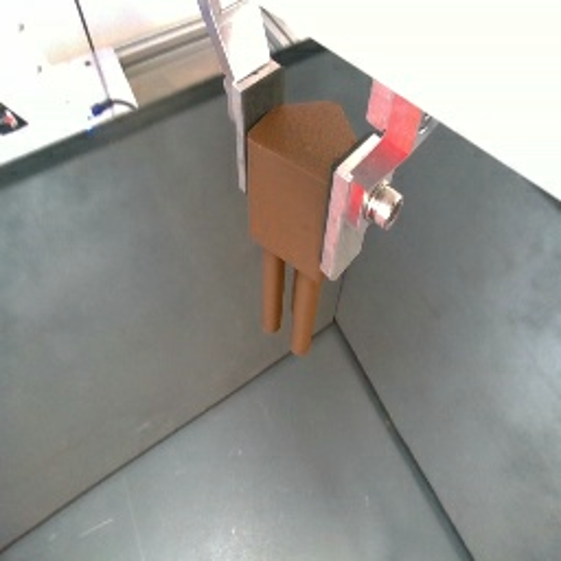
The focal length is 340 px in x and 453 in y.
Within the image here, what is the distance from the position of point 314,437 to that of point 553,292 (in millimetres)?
227

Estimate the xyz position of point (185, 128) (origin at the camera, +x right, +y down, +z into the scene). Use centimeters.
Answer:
(-7.9, -10.3, 30.4)

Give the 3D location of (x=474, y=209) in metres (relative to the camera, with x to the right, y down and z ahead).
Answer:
(0.184, -0.051, 0.313)

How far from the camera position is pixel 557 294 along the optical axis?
27.2 centimetres

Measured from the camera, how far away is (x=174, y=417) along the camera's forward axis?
338 millimetres

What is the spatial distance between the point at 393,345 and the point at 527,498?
138 mm

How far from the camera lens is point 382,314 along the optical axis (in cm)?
35.7

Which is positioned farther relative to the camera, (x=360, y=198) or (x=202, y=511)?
(x=202, y=511)

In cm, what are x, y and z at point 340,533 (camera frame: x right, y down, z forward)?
(6.1, 17.1, 31.0)

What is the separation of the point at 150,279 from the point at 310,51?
22.3 cm

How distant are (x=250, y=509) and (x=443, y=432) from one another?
186mm

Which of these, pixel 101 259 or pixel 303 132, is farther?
pixel 101 259

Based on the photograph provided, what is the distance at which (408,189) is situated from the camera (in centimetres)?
35.2

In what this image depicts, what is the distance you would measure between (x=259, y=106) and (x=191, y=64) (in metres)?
0.63

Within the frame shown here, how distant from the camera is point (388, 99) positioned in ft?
0.32

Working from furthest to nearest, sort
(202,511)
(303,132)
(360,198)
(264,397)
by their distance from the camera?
(264,397) > (202,511) > (303,132) > (360,198)

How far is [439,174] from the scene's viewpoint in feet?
1.10

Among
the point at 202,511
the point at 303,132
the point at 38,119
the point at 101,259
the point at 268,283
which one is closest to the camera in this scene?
the point at 303,132

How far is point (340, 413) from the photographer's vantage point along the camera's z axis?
35.7 centimetres

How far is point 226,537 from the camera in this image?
308 mm

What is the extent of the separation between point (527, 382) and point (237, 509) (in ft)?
0.86

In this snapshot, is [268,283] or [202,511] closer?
[268,283]

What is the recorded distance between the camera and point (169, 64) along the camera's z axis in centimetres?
67.7
